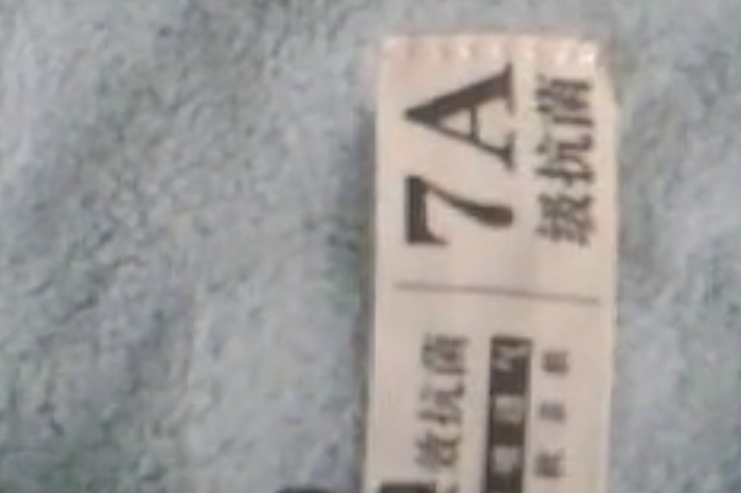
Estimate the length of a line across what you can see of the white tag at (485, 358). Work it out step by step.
Real size: about 2.0 cm
Edge pixels: (373, 355), (608, 362)
Size in the image = sqrt((608 - 373)^2 + (362 - 355)^2) = 235 px
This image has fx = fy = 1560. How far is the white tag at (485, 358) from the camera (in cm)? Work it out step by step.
Distance from the camera = focal length * real size / size in the image = 1560 * 2.0 / 235 = 13.3 cm
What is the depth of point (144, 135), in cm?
14.0
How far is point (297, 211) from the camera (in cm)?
13.8
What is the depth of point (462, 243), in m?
0.132
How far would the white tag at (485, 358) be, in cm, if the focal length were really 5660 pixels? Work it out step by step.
Distance from the camera = focal length * real size / size in the image = 5660 * 2.0 / 235 = 48.2 cm
